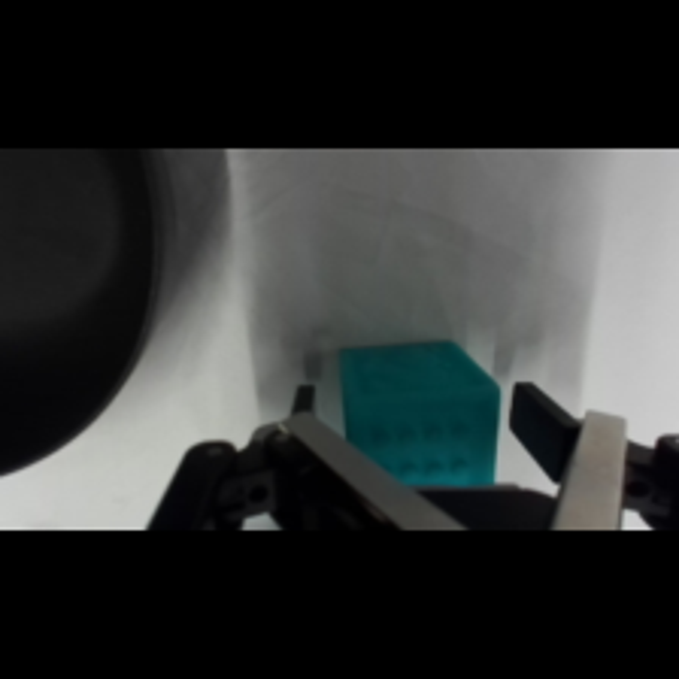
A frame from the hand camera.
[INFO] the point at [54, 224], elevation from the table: 0.0 cm
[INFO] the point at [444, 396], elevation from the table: 4.4 cm
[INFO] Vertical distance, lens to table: 15.9 cm
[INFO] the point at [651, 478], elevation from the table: 7.5 cm
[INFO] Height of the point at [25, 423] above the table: 4.6 cm
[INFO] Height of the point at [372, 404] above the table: 4.4 cm
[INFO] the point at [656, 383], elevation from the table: 0.0 cm
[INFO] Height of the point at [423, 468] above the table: 4.6 cm
